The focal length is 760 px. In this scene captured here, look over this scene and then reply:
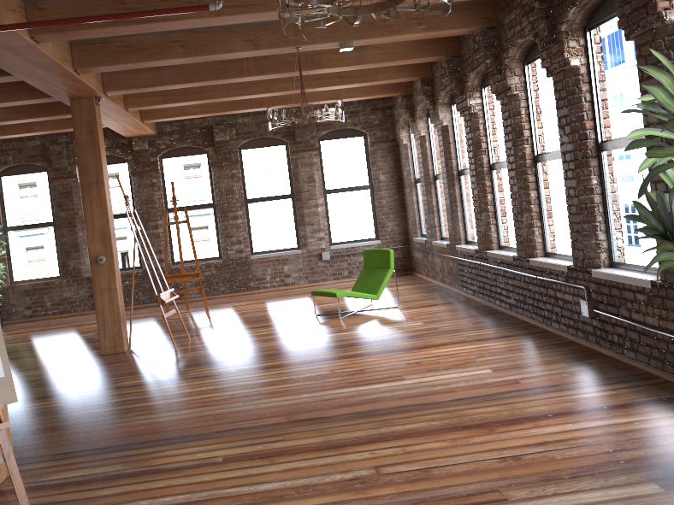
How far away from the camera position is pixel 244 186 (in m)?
14.0

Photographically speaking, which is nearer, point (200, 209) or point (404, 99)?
point (404, 99)

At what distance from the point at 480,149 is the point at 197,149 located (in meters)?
6.38

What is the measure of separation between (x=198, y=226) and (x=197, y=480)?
9930 mm

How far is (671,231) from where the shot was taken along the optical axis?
361 centimetres

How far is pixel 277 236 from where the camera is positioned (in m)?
14.2

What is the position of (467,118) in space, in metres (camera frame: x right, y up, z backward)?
(1.62, 1.67, -9.43)

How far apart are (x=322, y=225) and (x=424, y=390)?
849 centimetres

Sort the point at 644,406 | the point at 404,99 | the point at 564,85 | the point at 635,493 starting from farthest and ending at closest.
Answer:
1. the point at 404,99
2. the point at 564,85
3. the point at 644,406
4. the point at 635,493

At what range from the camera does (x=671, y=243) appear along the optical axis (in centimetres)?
361

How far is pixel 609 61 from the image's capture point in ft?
19.8

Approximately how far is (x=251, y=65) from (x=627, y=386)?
226 inches

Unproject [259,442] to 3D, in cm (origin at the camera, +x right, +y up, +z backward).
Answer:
(-51, -124, -500)

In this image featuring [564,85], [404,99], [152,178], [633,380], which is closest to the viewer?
[633,380]

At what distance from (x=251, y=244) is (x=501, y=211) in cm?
615

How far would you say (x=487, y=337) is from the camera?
24.9 feet

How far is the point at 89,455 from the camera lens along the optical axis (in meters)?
5.10

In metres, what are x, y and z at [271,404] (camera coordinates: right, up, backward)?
(-0.51, -1.18, -5.91)

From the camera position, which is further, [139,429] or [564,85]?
[564,85]

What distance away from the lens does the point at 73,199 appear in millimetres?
13604

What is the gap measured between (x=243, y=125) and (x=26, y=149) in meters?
3.94

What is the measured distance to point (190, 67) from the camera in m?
8.96

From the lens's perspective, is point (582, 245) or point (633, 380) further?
point (582, 245)
